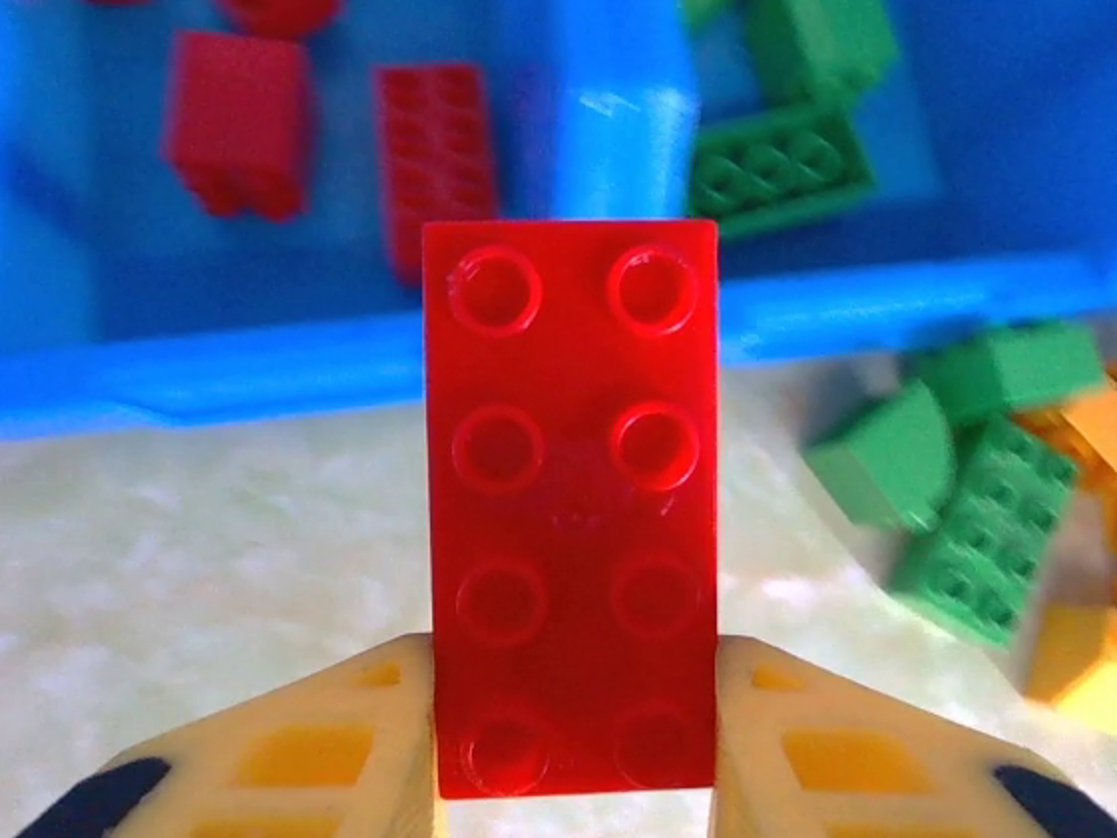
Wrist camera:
(1) With focus locked on the small red plastic brick at column 568, row 329, does the green brick at column 970, row 574 sit behind the focus or in front of the focus?
Solution: behind the focus
(2) If the camera's view of one object were obstructed by the other after lining them up, which would be doing the obstructing, the small red plastic brick at column 568, row 329 or the green brick at column 970, row 574?
Solution: the small red plastic brick
(3) Asked to hand over the left-hand one of the two as seen in the picture, which would you give, the small red plastic brick at column 568, row 329 or the green brick at column 970, row 574?
Solution: the small red plastic brick
(4) If a cloth is pulled across the picture starting from the left edge, which gets covered first: the green brick at column 970, row 574 or the small red plastic brick at column 568, row 329?
Solution: the small red plastic brick
